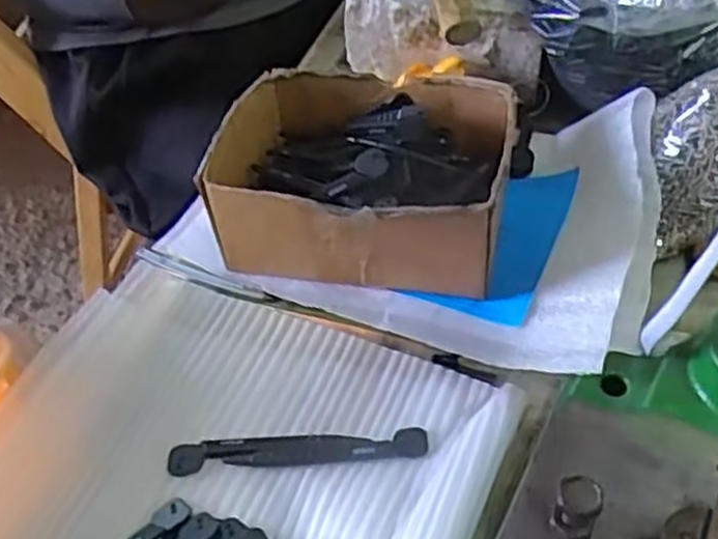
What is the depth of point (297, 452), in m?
0.404
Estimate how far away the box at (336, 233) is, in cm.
47.9
